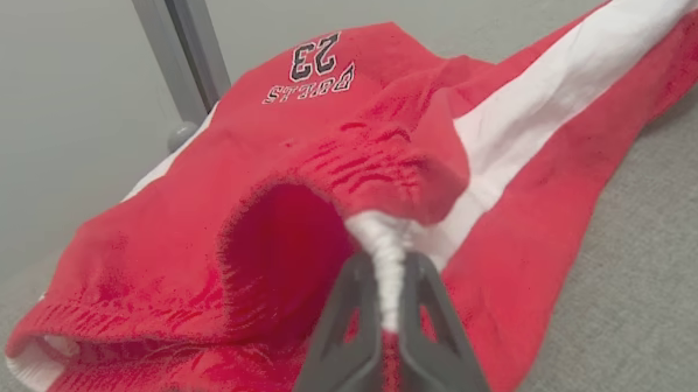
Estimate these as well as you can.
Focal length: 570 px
What is the depth value of the spot at (140,40)? Roughly is fine.

About 0.57 meters.

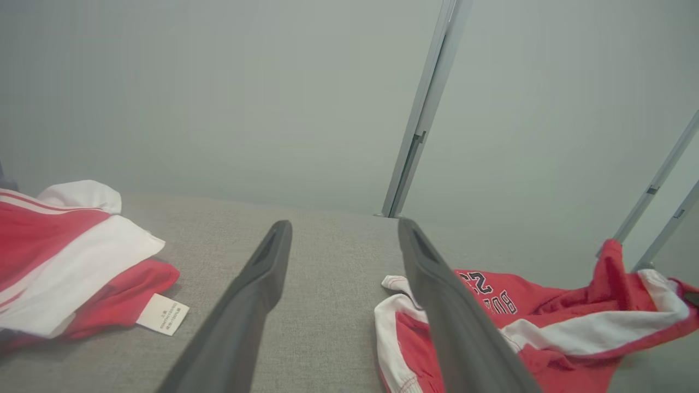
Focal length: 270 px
What is the depth value of the spot at (325,48)? Roughly is fine.

About 0.61 meters.

